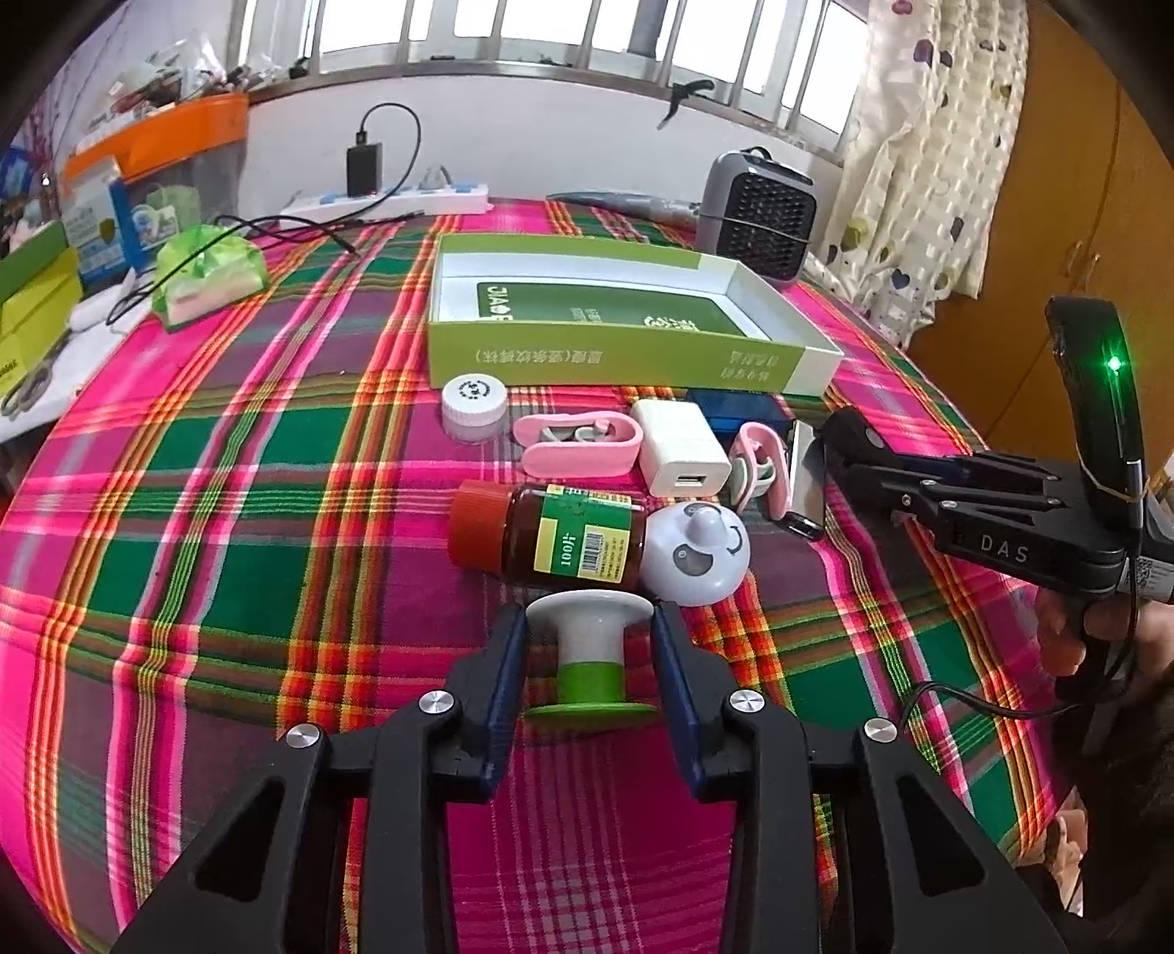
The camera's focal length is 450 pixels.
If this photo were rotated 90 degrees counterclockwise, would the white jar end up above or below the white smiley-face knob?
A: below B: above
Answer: A
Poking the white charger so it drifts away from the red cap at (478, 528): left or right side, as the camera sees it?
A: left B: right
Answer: A
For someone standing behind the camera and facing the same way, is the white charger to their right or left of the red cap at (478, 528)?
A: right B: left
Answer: A
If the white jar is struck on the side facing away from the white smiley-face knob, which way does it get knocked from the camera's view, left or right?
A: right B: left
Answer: A
